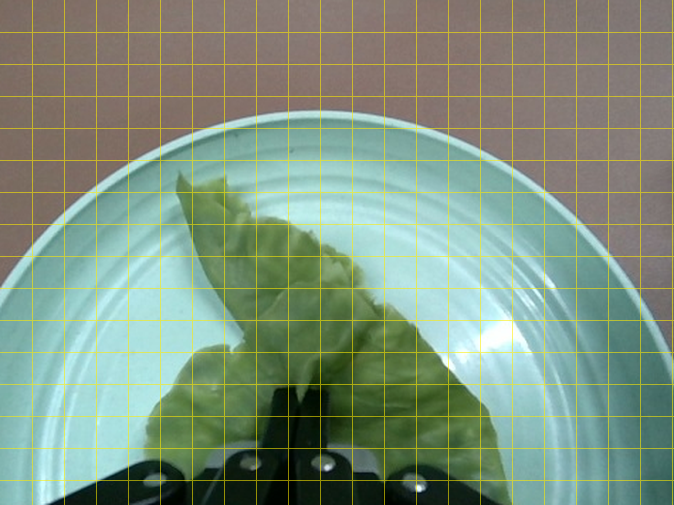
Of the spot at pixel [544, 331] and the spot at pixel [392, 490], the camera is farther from the spot at pixel [544, 331].
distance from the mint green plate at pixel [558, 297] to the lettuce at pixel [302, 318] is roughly 8.2 cm
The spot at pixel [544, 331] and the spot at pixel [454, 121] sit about 9.5 cm from each other.
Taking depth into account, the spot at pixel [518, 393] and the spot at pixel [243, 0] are 19.9 cm apart.
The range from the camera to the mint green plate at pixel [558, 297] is 17.4 cm.
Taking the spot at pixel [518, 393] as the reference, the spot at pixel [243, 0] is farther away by 7.4 cm.
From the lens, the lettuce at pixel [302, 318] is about 15.5 cm away.
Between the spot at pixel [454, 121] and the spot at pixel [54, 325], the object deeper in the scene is the spot at pixel [454, 121].
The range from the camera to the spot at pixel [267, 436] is 13.4 cm.
